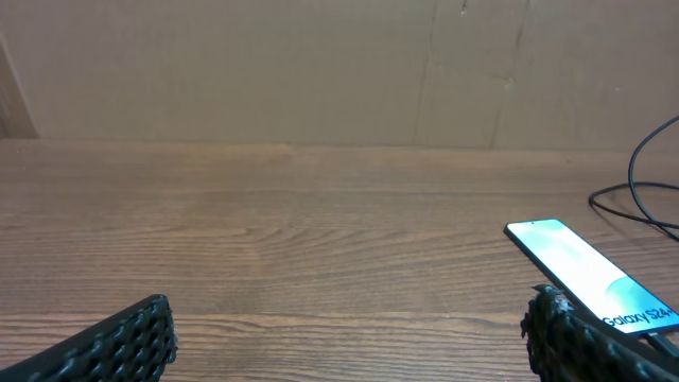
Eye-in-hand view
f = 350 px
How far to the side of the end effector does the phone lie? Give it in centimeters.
right: 24.9 centimeters
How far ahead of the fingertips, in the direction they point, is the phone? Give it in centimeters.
roughly 18.1 centimeters
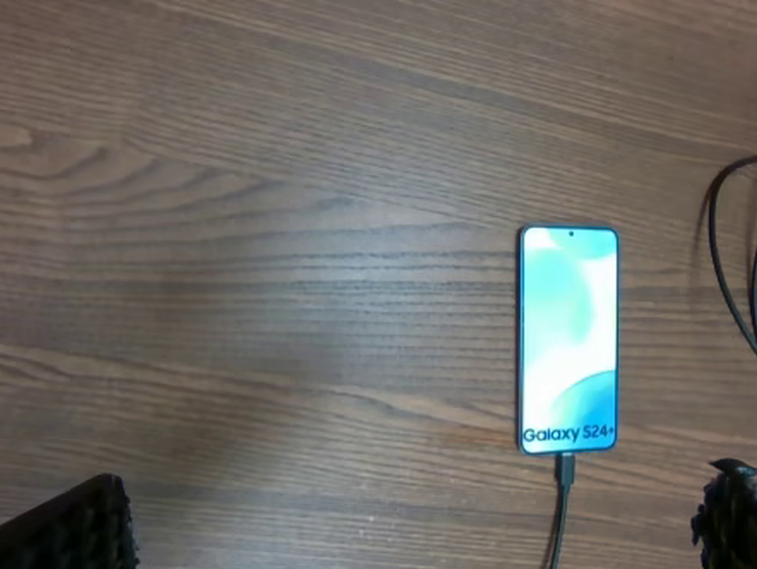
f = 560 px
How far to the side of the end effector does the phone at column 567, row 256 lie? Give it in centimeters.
right: 11.6 centimeters
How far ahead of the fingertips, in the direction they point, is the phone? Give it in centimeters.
roughly 29.3 centimeters
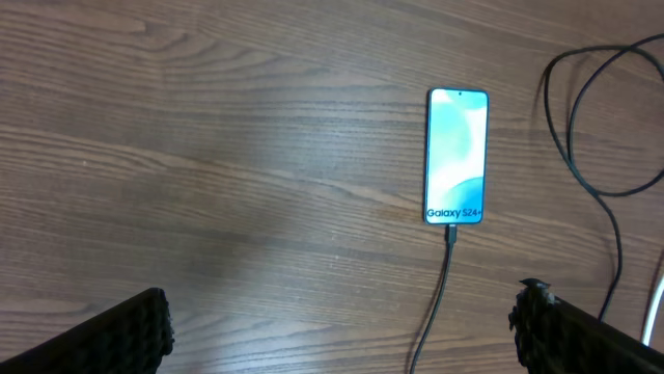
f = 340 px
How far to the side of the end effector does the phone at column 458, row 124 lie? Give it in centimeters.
right: 14.6 centimeters
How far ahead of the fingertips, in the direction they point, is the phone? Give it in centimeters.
roughly 31.5 centimeters
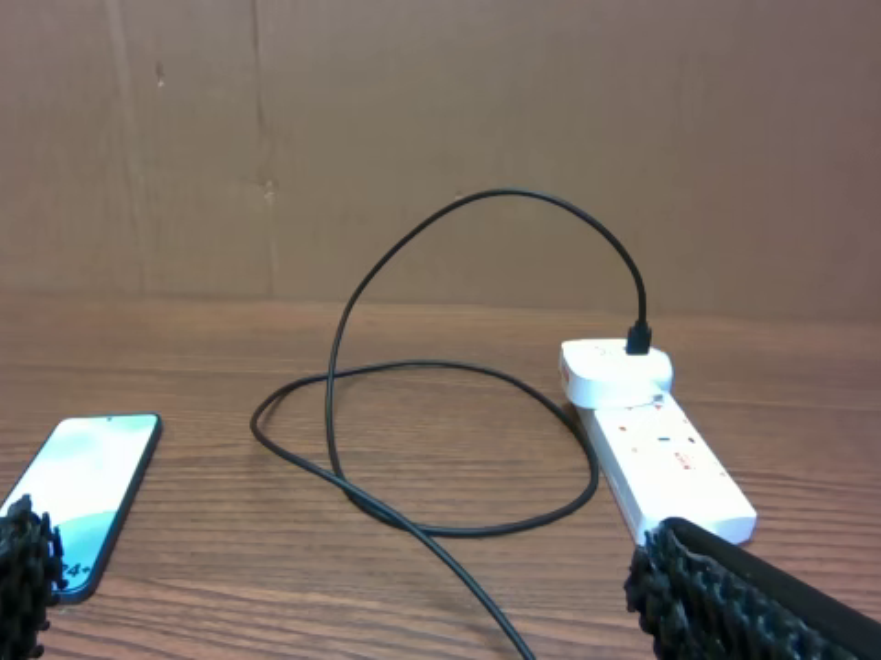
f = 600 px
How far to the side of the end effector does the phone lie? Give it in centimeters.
left: 17.9 centimeters
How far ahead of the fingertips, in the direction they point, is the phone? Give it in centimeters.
roughly 22.7 centimeters
